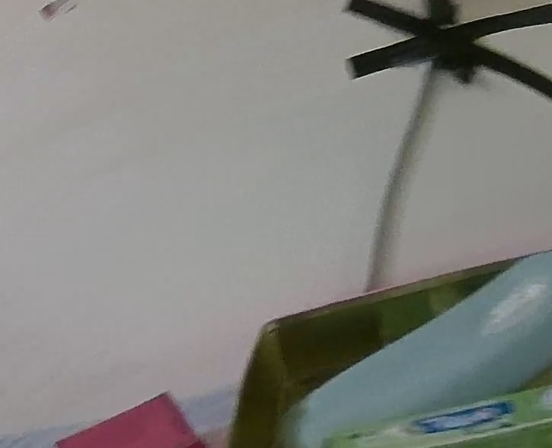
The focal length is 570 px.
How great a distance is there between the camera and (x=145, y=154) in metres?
0.48

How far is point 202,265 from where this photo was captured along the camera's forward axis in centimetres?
50.2

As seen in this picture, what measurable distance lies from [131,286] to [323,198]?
0.19 meters

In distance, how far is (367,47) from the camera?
0.46m

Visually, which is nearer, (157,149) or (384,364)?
(384,364)

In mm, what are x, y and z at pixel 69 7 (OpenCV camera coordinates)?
(-177, -202, 458)

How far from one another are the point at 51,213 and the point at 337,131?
0.871ft

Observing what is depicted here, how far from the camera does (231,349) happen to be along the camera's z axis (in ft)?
1.70

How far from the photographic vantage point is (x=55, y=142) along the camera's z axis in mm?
484

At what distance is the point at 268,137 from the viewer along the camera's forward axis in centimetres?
47.7

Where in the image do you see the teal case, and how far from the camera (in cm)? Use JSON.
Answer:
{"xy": [457, 345], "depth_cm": 31.5}

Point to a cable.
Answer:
[401, 167]

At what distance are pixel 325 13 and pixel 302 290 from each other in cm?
24.3

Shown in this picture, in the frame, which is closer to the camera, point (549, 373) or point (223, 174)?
point (549, 373)

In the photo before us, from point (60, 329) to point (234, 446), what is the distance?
0.986 feet

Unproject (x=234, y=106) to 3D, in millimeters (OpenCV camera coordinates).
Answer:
(-34, -100, 473)

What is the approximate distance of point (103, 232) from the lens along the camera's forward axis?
0.50 metres

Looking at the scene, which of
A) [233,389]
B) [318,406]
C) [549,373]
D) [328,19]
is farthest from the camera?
[233,389]

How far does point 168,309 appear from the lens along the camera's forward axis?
0.51 m
